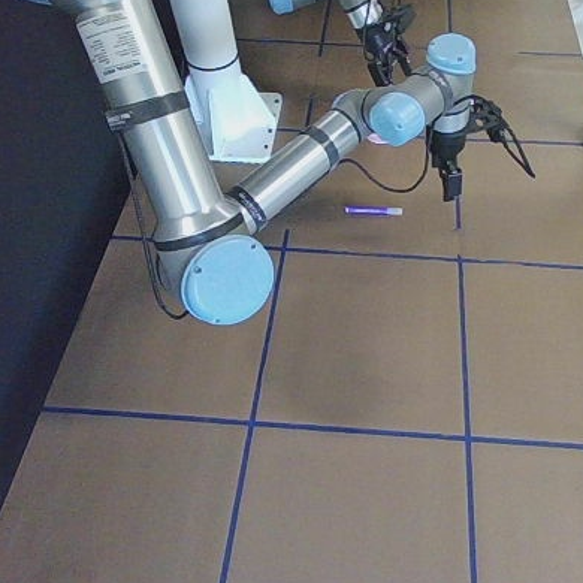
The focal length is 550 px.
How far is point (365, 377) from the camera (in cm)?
107.3
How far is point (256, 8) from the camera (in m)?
1.83
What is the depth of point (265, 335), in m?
1.13
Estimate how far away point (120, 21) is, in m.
0.58
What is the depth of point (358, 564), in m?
0.89
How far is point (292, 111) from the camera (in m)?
1.53
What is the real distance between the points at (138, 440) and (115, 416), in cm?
7.1
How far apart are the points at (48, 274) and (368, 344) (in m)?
0.71
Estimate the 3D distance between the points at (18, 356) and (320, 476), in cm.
66.4
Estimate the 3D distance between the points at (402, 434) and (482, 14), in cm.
142.8
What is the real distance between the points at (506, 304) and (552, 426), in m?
0.27
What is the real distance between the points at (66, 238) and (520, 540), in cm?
112.6
